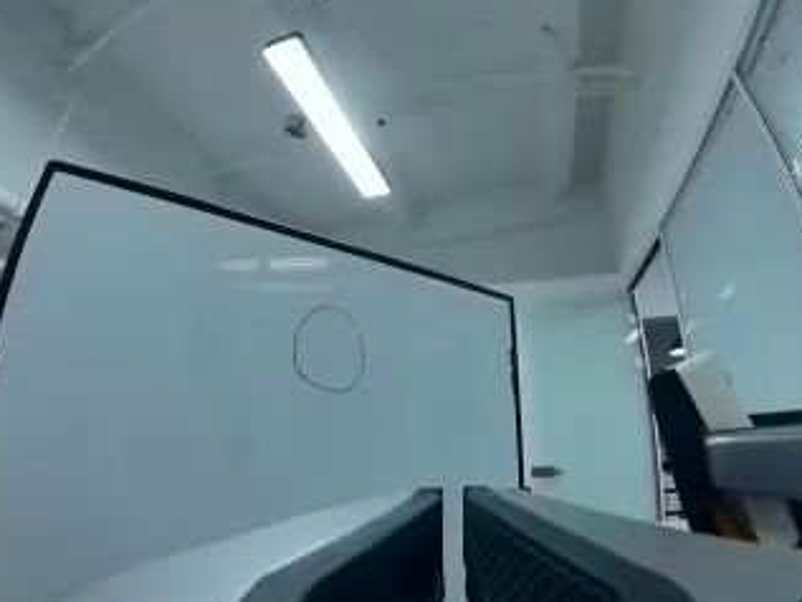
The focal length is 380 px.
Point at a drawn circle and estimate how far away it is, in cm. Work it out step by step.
Position in the image: (327, 350)
Endpoints: (320, 387), (341, 306)
Size in pixels = sqrt((341 - 320)**2 + (387 - 306)**2) = 84 px
Real size ~ 17.3 cm
Depth = focal length * real size / size in pixels = 380 * 17.3 / 84 = 78.3 cm
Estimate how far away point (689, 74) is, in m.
1.312
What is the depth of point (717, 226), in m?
1.364
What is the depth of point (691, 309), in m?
1.666
